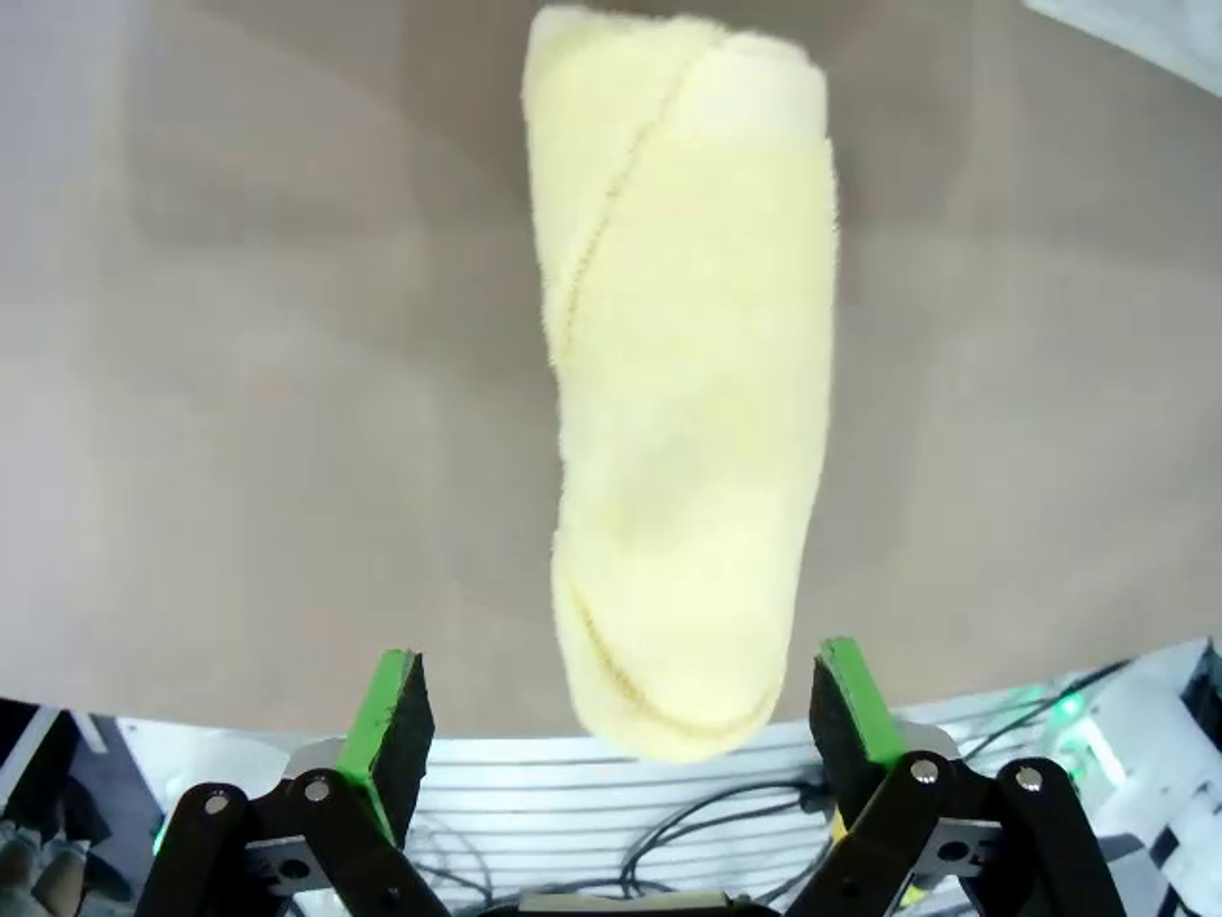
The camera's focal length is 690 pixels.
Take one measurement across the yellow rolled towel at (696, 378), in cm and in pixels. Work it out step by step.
Physical size ≈ 7.2 cm
Edge pixels: (558, 387), (831, 371)
Size in pixels = sqrt((831 - 558)^2 + (387 - 371)^2) = 273 px
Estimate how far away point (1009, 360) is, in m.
0.241
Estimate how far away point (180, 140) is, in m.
0.185
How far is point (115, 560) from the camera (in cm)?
24.4
